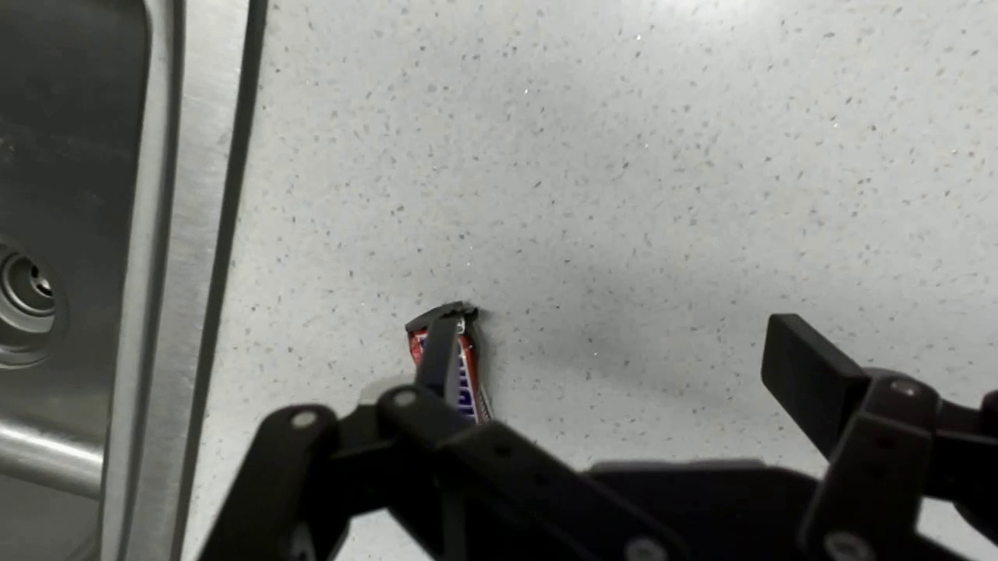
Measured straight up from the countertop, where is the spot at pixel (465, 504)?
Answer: 185 mm
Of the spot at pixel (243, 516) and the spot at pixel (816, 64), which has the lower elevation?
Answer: the spot at pixel (816, 64)
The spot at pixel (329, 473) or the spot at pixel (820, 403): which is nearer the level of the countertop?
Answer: the spot at pixel (820, 403)
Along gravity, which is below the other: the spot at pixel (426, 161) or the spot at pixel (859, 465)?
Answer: the spot at pixel (426, 161)
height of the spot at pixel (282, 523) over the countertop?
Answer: 195 mm
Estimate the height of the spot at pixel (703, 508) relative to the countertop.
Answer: 189 mm
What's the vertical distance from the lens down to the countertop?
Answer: 260 mm
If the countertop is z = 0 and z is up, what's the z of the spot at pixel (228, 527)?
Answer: 196 mm
